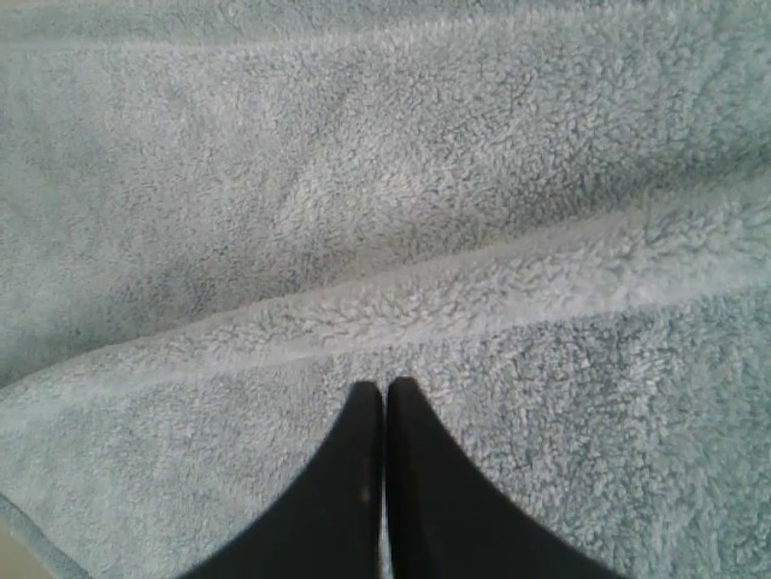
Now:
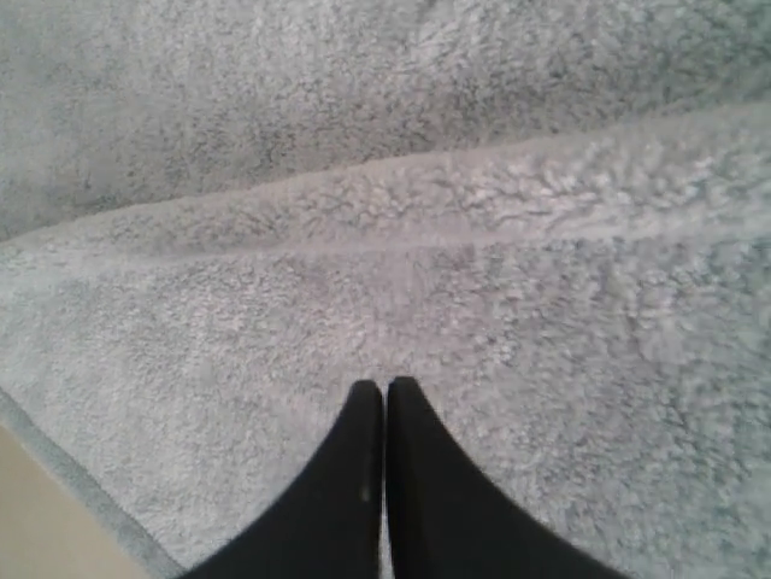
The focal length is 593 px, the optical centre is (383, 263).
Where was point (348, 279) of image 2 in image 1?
[260, 388]
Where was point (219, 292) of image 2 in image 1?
[175, 407]
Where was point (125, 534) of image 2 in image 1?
out of view
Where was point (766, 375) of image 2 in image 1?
[509, 430]
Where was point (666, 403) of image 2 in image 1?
hidden
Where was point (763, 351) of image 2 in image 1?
[504, 414]
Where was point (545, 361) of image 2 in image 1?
hidden
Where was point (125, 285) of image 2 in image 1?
[109, 408]
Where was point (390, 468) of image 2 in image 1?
on the gripper
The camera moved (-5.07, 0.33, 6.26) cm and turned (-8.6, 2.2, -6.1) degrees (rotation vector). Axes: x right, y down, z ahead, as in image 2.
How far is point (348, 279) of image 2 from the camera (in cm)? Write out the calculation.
In image 1: (260, 388)
Lens distortion: small
Without the rotation = (260, 388) rotated by (8.6, -2.2, 6.1) degrees = (231, 283)
Parallax in x = 231 - 348 = -117 px
Pixels from centre = 231 - 383 = -152 px
Depth = (focal length * move right - pixels from centre * move ahead) / parallax = (593 * (-5.07) - (-152) * 6.26) / (-117) = (-3006.51 - (-951.52)) / (-117) = -2054.99 / (-117) = 17.6 cm
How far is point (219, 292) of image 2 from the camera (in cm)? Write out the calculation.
In image 1: (175, 407)
Lens distortion: small
Without the rotation = (175, 407) rotated by (8.6, -2.2, 6.1) degrees = (145, 293)
Parallax in x = 145 - 219 = -74 px
Pixels from centre = 145 - 383 = -238 px
Depth = (focal length * move right - pixels from centre * move ahead) / parallax = (593 * (-5.07) - (-238) * 6.26) / (-74) = (-3006.51 - (-1489.88)) / (-74) = -1516.63 / (-74) = 20.5 cm
